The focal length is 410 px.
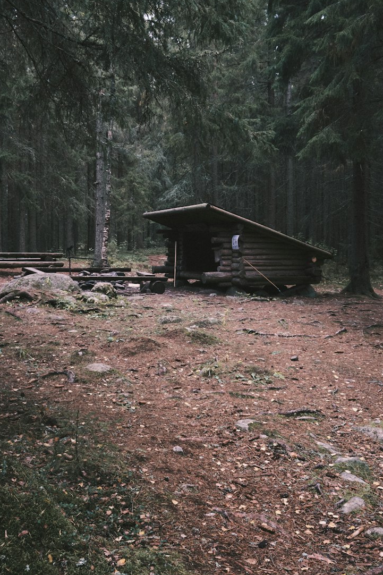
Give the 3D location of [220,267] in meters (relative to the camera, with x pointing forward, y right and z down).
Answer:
(13.21, 0.90, -0.68)

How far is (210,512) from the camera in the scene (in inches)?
115

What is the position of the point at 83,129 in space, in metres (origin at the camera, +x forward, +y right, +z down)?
(5.00, -1.37, -2.00)

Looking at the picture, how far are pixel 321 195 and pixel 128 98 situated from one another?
1613 cm

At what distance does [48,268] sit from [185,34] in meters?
10.3

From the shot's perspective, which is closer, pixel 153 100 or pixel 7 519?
pixel 7 519

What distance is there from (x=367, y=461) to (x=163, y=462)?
70.2 inches

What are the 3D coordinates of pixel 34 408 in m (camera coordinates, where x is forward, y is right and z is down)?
(3.88, -1.46, 1.11)

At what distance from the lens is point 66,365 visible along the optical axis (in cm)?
547

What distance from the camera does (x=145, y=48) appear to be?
387cm

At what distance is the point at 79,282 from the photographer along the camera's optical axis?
39.8ft

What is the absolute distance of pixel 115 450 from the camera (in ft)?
11.2

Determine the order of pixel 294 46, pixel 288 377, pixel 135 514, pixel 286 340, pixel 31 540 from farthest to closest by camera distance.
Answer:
pixel 294 46, pixel 286 340, pixel 288 377, pixel 135 514, pixel 31 540

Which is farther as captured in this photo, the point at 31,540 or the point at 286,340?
the point at 286,340

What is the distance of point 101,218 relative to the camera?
1575 centimetres

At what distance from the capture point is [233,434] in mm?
4071

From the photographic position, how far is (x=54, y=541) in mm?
2314

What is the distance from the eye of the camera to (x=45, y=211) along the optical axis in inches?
898

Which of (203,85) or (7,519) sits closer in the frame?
(7,519)

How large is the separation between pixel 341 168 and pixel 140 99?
1347cm

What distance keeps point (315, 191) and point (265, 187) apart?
3.33 meters

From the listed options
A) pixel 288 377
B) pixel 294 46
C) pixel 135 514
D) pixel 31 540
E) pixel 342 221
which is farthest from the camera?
pixel 342 221

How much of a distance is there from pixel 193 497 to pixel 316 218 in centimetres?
2505
